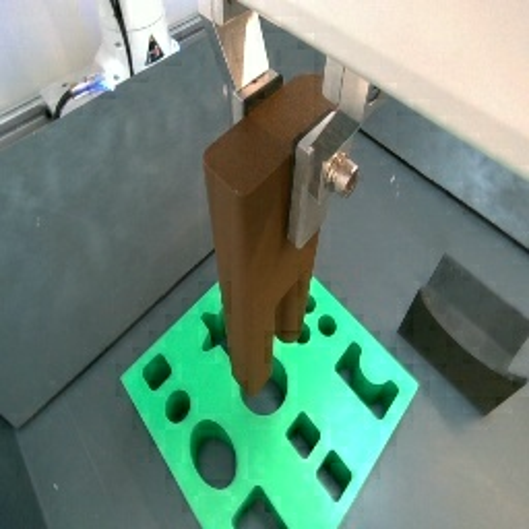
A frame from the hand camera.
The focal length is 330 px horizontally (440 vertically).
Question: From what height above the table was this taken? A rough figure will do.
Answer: 0.39 meters

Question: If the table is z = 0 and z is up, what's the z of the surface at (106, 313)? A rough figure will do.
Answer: 0.03 meters

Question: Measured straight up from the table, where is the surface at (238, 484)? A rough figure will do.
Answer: 0.05 meters

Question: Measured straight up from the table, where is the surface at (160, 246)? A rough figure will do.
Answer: 0.04 meters

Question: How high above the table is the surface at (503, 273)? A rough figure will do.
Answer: 0.00 meters

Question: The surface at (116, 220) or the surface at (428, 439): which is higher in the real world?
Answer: the surface at (116, 220)

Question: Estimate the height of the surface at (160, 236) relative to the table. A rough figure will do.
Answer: 0.05 meters

